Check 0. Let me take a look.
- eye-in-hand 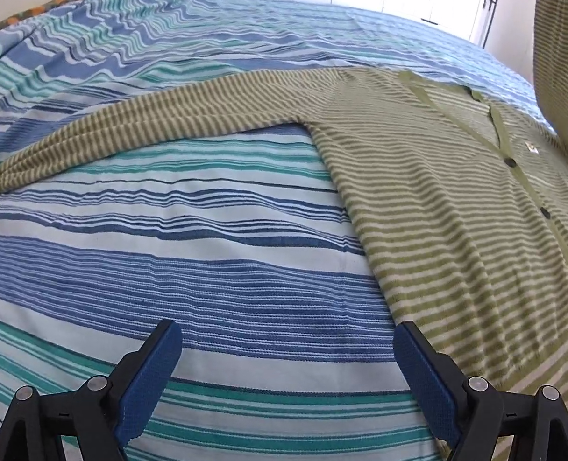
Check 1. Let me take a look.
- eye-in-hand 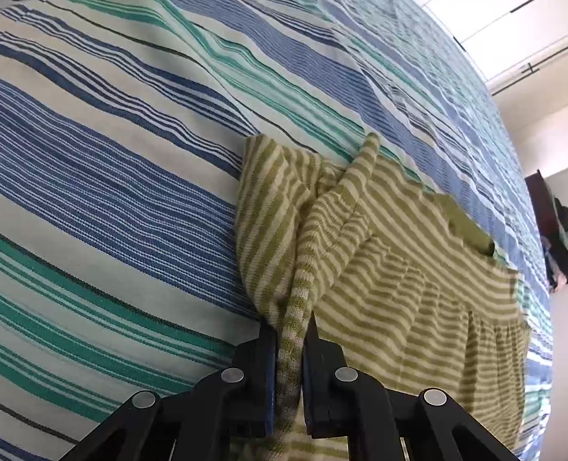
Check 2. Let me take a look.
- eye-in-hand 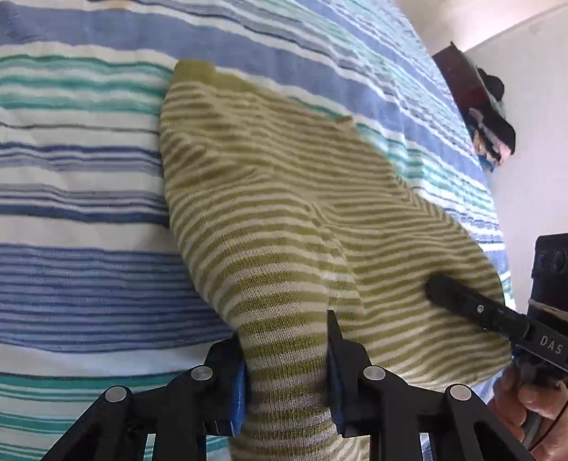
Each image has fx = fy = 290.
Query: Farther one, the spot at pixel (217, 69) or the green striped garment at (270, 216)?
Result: spot at pixel (217, 69)
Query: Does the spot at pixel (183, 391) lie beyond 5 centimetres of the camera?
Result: yes
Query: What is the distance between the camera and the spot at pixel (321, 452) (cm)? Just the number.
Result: 8.1
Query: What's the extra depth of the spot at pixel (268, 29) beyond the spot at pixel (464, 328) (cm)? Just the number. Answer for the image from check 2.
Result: 7.1
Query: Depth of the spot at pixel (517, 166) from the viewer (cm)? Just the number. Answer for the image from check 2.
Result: 138.8
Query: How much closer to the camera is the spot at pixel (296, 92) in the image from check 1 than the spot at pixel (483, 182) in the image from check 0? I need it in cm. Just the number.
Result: 4.7
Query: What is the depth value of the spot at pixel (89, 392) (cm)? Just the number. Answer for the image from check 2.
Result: 9.4
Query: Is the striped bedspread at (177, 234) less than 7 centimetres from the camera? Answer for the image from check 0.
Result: no
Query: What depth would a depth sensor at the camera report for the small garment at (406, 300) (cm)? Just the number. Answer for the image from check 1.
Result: 15.1
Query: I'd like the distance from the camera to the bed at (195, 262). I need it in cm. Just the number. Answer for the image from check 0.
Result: 15.1
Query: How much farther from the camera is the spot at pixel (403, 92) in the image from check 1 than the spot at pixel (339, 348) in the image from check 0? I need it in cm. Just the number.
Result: 16.9
